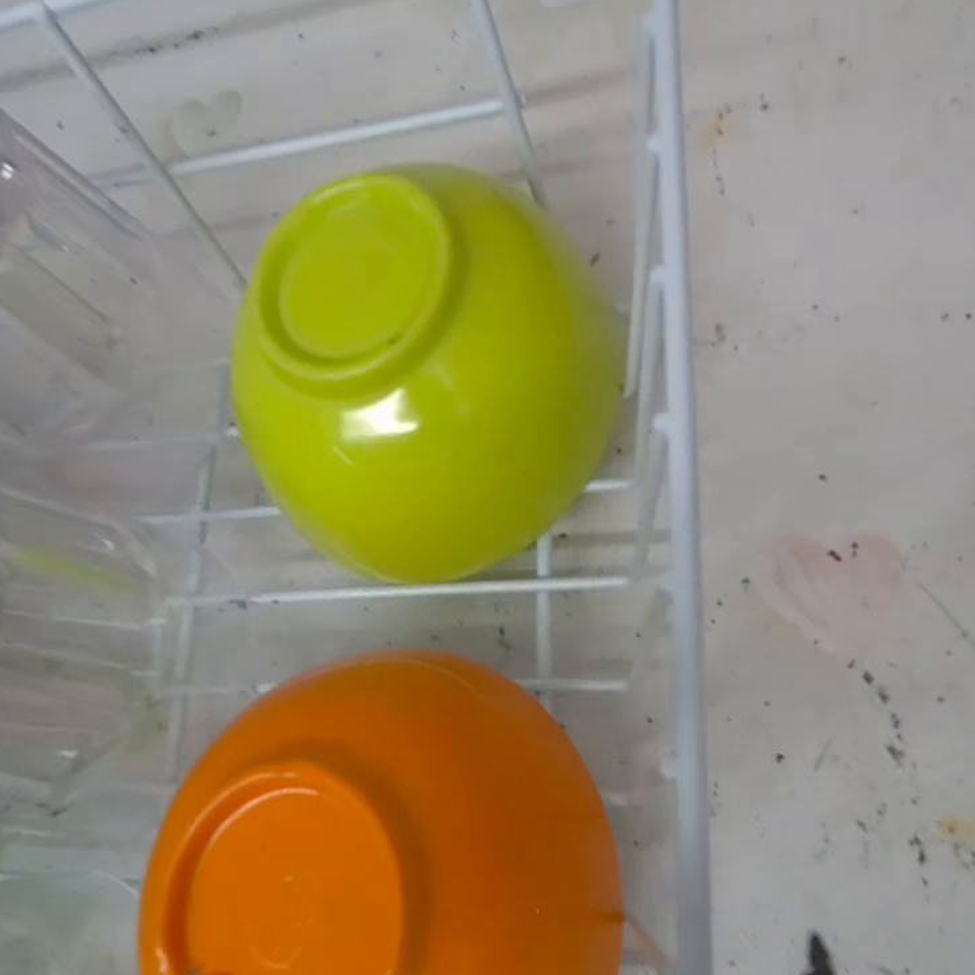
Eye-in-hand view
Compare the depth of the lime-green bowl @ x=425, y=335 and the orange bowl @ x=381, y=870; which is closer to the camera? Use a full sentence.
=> Of the orange bowl @ x=381, y=870 and the lime-green bowl @ x=425, y=335, the one nearer the lens is the orange bowl.
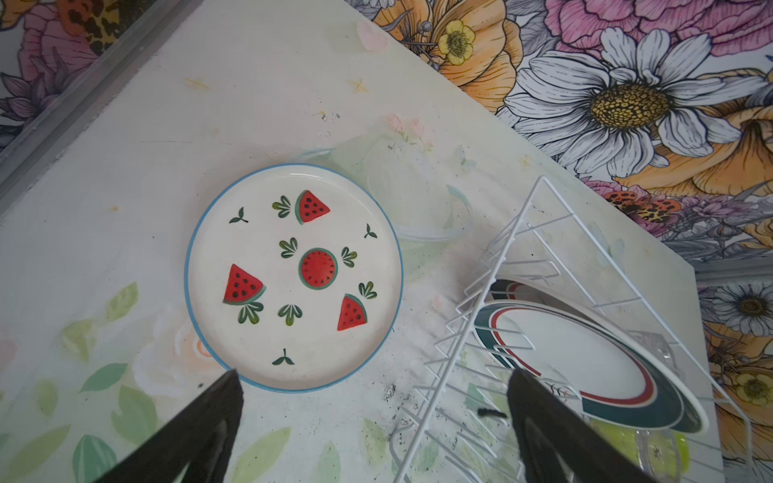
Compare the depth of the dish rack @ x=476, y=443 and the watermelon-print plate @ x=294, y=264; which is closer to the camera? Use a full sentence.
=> Of the watermelon-print plate @ x=294, y=264 and the dish rack @ x=476, y=443, the one nearer the lens is the watermelon-print plate.
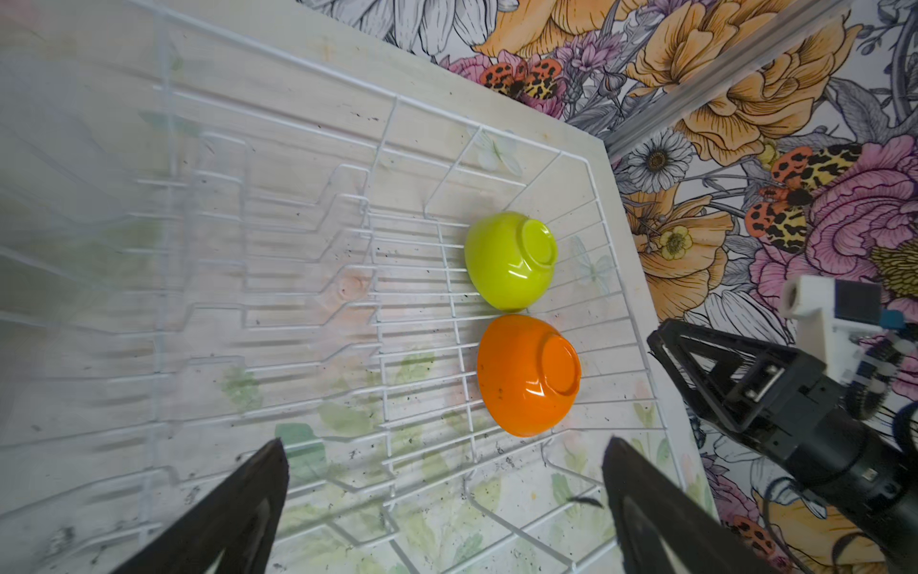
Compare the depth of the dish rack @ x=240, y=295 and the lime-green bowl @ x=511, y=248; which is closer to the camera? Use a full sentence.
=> Of the lime-green bowl @ x=511, y=248 and the dish rack @ x=240, y=295, the one nearer the lens is the dish rack.
